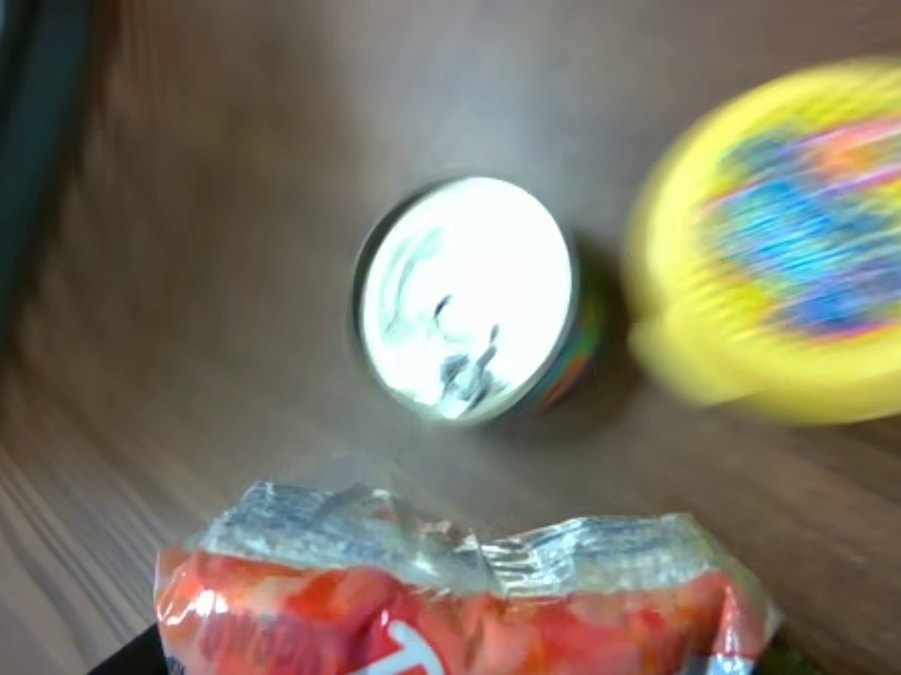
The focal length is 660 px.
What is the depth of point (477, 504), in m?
0.223
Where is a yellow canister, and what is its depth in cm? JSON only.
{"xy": [847, 261], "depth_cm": 9.4}
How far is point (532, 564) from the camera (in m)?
0.083
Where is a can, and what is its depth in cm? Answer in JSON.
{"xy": [473, 312], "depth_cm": 19.2}
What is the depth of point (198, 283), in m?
0.299
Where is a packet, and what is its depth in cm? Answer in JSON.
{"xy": [348, 617], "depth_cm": 6.8}
